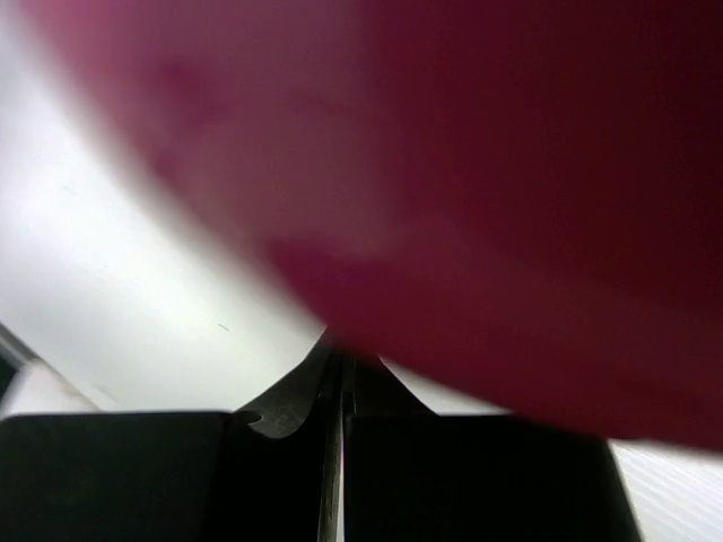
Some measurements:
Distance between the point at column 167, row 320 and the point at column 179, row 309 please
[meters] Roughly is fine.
approx. 0.01 m

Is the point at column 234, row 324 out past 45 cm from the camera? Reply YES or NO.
NO

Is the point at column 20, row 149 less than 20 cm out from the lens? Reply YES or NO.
NO

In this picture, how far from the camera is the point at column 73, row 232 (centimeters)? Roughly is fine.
approx. 33 cm

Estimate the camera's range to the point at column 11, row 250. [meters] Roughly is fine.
approx. 0.34 m

